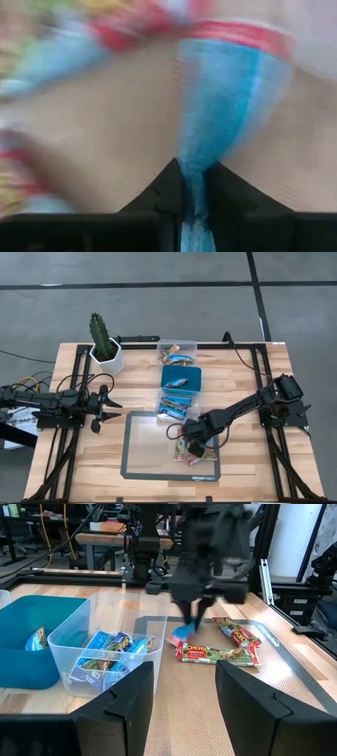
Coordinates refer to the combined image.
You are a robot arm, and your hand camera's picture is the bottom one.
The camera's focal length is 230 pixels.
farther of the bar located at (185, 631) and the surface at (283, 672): the bar located at (185, 631)
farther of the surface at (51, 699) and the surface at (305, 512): the surface at (305, 512)
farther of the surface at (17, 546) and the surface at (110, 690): the surface at (17, 546)
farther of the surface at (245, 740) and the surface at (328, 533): the surface at (328, 533)
